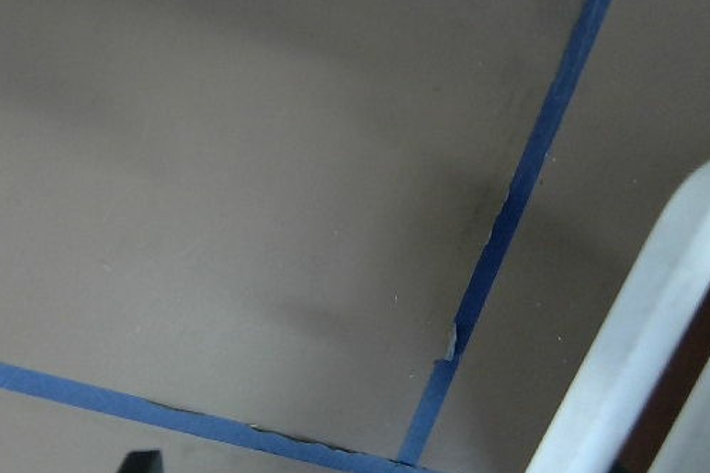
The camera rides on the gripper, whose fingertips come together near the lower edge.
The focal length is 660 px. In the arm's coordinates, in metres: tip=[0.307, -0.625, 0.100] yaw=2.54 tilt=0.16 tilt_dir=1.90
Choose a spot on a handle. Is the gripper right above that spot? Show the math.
Handle: pixel (648, 320)
Spot straight below the gripper: (308, 321)
Gap right in the picture ~ 0.045 m
Gap up in the picture ~ 0.048 m
Picture right, in the arm's axes = (cos(yaw), sin(yaw)) = (cos(2.54), sin(2.54)) = (-0.824, 0.566)
Picture up, in the arm's axes = (-sin(yaw), cos(yaw)) = (-0.566, -0.824)
Move = gap right * picture right + gap up * picture up = 0.045 * (-0.824, 0.566) + 0.048 * (-0.566, -0.824) = (-0.064, -0.014) m
Target = tip + move = (0.307, -0.625) + (-0.064, -0.014) = (0.243, -0.639) m
Length of the move = sqrt((-0.064)**2 + (-0.014)**2) = 0.066 m
Lined up (within 0.02 m)? 0.066 >= 0.02, so no
